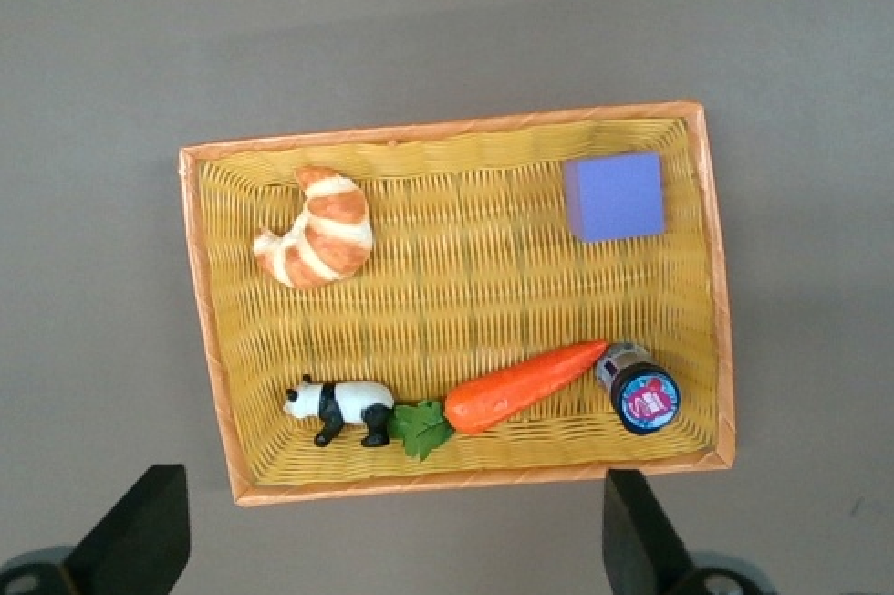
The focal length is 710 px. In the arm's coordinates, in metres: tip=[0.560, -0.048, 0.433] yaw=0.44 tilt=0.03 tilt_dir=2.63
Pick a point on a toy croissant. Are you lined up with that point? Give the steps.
Toy croissant: at (327, 245)
Going straight down, the gripper lands at: (439, 286)
Error right in the image ≈ -0.084 m
Error up in the image ≈ 0.040 m
Image right, in the arm's axes = (cos(yaw), sin(yaw)) = (cos(0.44), sin(0.44)) = (0.905, 0.426)
Image up, in the arm's axes = (-sin(yaw), cos(yaw)) = (-0.426, 0.905)
Move = error right · image right + error up · image up = -0.084 · (0.905, 0.426) + 0.040 · (-0.426, 0.905) = (-0.093, 0.000) m
Target = tip + move = (0.560, -0.048) + (-0.093, 0.000) = (0.467, -0.048) m
Length of the move = √((-0.093)² + 0.000²) = 0.093 m
Lined up (within 0.02 m)? 0.093 ≥ 0.02, so no
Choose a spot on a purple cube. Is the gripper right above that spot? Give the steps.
Purple cube: at (610, 190)
Going straight down, the gripper lands at: (439, 286)
Error right in the image ≈ 0.129 m
Error up in the image ≈ 0.077 m
Image right, in the arm's axes = (cos(yaw), sin(yaw)) = (cos(0.44), sin(0.44)) = (0.905, 0.426)
Image up, in the arm's axes = (-sin(yaw), cos(yaw)) = (-0.426, 0.905)
Move = error right · image right + error up · image up = 0.129 · (0.905, 0.426) + 0.077 · (-0.426, 0.905) = (0.084, 0.125) m
Target = tip + move = (0.560, -0.048) + (0.084, 0.125) = (0.644, 0.077) m
Length of the move = √(0.084² + 0.125²) = 0.151 m
Lined up (within 0.02 m)? 0.151 ≥ 0.02, so no
